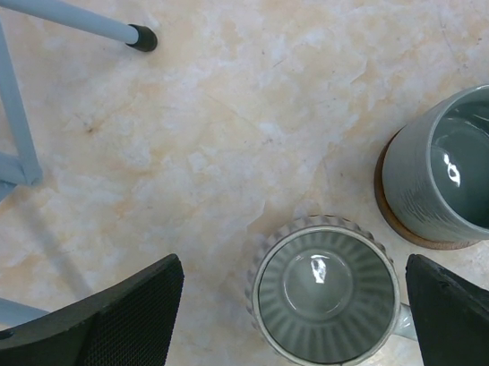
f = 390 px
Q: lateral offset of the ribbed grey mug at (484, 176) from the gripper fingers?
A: 15.1 cm to the right or so.
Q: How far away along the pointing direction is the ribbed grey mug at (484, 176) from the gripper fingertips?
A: About 13.9 cm.
